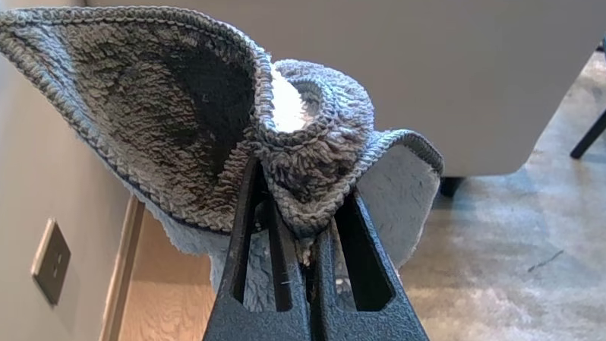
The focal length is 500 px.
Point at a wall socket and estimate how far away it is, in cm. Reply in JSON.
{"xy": [50, 264], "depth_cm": 65.3}
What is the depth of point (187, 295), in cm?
102.8
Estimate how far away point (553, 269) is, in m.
1.081
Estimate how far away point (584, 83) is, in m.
1.512
